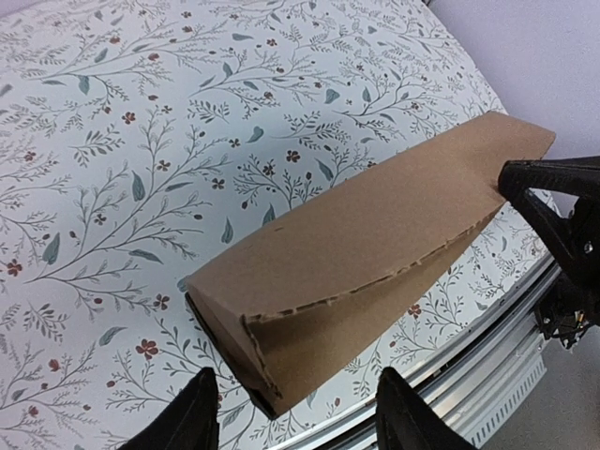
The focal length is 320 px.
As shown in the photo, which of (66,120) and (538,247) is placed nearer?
(66,120)

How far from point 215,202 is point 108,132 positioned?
15.2cm

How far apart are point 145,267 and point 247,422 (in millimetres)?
174

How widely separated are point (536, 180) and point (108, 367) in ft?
1.135

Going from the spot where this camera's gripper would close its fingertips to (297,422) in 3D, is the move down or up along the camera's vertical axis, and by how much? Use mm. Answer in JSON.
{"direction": "down", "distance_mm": 142}

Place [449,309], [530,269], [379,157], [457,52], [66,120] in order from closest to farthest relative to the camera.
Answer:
[66,120] < [449,309] < [379,157] < [530,269] < [457,52]

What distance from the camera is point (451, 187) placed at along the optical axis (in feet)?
0.465

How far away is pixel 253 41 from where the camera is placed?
0.414 meters

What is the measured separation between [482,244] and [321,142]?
10.80 inches

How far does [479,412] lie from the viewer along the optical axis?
0.320 m

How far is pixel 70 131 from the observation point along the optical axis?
0.962 ft

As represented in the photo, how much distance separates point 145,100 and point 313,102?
21.3cm

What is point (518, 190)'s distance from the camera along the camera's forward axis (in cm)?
13.8

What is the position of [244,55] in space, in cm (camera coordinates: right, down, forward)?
(-7.3, -22.7, 39.9)

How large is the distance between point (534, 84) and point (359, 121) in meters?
0.495

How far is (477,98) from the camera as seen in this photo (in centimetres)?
54.7

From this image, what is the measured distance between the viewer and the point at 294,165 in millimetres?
361

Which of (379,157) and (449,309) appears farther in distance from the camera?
(379,157)

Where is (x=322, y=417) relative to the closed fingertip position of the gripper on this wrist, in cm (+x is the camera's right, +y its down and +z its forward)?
(2.4, 14.2, 18.1)

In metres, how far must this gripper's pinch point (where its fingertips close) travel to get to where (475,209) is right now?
0.107

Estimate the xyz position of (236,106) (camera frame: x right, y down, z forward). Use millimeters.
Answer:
(-73, -137, 366)

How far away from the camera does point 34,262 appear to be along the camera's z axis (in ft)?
0.788

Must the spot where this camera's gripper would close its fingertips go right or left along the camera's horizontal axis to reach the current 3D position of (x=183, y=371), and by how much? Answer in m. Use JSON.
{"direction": "left", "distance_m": 0.103}

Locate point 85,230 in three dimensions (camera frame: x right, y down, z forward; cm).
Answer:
(-20.8, 1.0, 26.8)

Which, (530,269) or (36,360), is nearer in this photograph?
(36,360)

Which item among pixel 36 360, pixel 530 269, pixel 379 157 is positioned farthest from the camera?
pixel 530 269

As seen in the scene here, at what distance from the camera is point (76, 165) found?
28.5 centimetres
